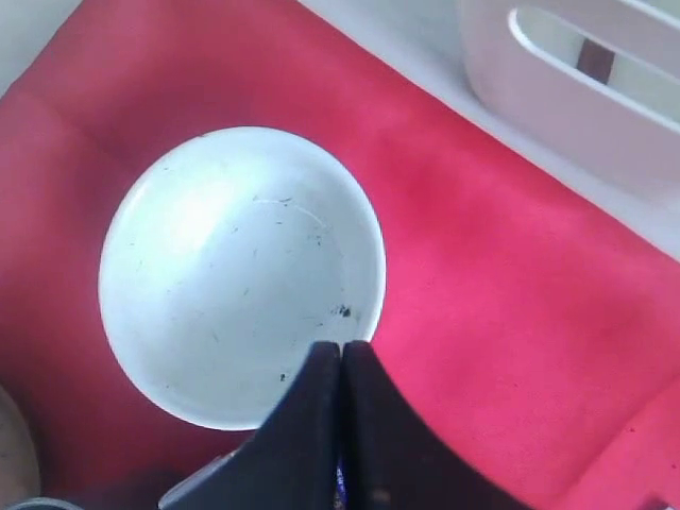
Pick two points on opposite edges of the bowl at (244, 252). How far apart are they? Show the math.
Actual size ≈ 12.7 cm
Edges: (119, 362), (354, 178)
Size in pixels = sqrt((354 - 119)^2 + (362 - 178)^2) = 298 px
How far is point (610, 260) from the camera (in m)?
0.24
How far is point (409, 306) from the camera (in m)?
0.25
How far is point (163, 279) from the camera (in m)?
0.26
